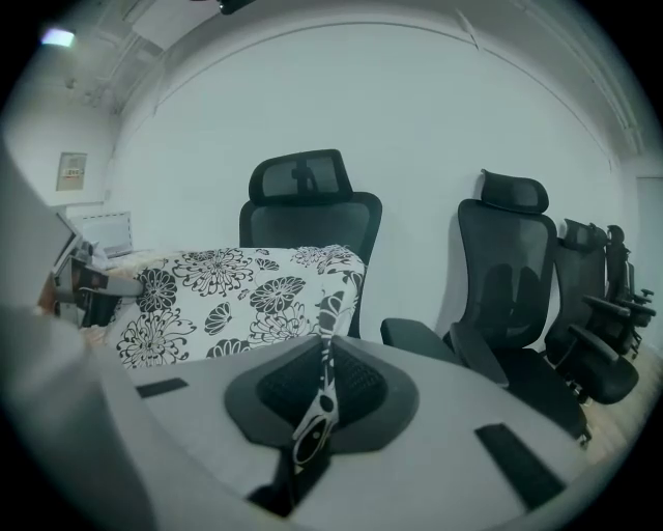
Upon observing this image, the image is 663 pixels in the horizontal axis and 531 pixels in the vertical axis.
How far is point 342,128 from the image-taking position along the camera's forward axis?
28.9 cm

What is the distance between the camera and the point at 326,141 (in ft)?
0.986

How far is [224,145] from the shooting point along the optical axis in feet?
1.112

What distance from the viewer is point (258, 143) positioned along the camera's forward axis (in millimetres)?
326

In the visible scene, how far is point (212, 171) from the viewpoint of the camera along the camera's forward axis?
1.142ft

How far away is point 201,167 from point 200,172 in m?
0.017

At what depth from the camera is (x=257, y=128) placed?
31.9cm

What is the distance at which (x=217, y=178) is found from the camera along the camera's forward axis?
0.347 m

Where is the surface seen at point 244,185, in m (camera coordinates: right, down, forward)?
(-0.211, -0.193, 0.337)

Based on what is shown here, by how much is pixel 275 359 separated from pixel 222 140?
0.569m

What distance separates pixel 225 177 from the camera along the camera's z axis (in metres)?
0.343

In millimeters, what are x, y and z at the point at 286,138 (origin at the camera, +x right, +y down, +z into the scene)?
(-107, -303, 315)

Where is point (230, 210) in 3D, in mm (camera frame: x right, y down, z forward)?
(-255, -135, 350)

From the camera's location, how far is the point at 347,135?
0.286m

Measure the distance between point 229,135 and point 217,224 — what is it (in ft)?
0.880
